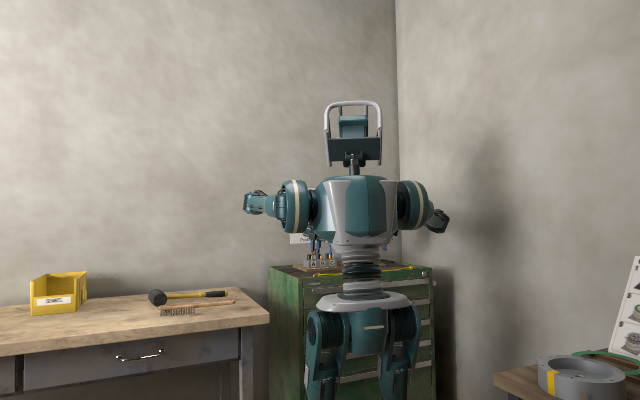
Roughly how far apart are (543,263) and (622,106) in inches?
24.09

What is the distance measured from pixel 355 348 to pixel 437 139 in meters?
1.274

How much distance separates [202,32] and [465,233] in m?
1.636

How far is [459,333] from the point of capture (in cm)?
194.8

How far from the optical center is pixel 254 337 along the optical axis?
6.642 feet

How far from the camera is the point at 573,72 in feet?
4.664

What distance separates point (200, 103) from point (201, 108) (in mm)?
25

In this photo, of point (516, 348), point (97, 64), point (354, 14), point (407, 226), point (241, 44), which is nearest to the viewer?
point (407, 226)

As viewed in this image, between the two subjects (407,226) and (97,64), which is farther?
(97,64)

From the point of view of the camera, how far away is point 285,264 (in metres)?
2.107

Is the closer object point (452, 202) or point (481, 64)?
point (481, 64)

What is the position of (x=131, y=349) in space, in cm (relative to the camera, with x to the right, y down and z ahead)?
(-61.4, 48.7, 129.3)

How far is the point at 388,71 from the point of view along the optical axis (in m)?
2.419

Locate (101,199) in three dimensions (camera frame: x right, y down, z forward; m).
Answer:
(-0.982, -0.002, 1.786)

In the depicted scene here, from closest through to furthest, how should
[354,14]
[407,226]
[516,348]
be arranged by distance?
[407,226], [516,348], [354,14]

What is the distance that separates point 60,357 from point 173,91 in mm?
1237

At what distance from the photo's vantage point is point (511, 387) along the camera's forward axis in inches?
37.07

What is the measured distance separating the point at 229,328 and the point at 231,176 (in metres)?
0.843

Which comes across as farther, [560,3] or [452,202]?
[452,202]

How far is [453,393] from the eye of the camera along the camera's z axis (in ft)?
6.517

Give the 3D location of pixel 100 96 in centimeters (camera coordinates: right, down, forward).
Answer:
(-99.7, -47.0, 180.4)

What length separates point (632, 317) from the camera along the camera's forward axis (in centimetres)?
111.3

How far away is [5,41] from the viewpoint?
167.4cm
